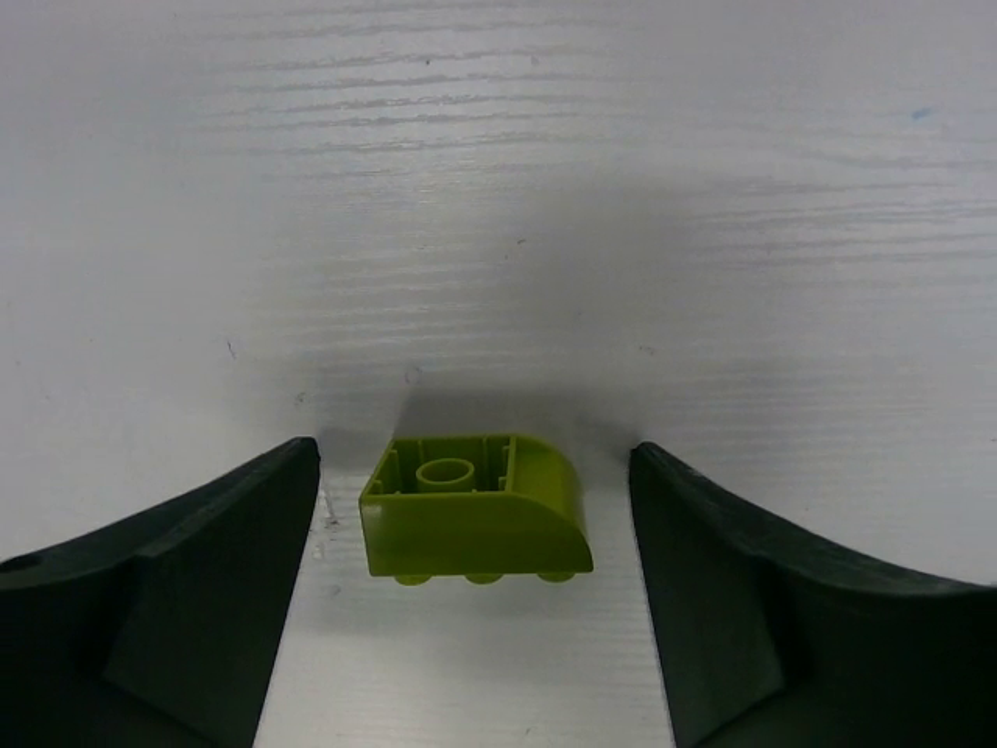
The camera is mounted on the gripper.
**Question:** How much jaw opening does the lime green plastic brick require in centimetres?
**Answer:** 4.7 centimeters

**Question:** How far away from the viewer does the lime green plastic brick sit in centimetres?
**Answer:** 12.2 centimeters

